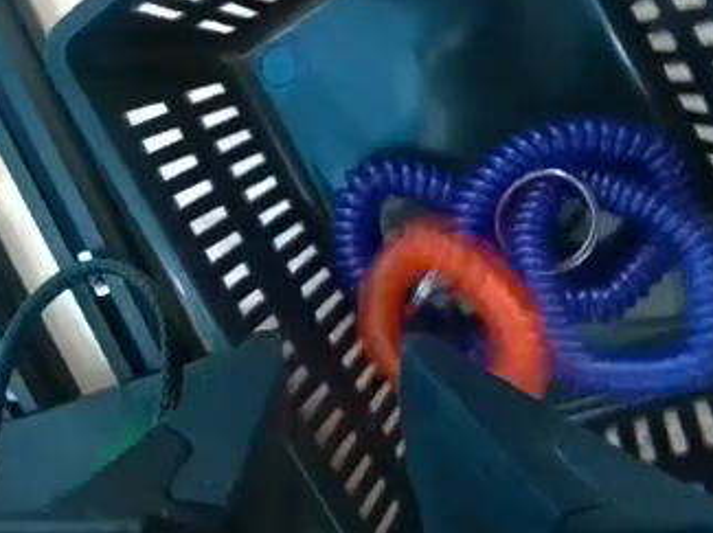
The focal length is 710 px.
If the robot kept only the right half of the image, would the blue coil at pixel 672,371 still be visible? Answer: Yes
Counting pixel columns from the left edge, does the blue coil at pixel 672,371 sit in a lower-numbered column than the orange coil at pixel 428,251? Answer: No
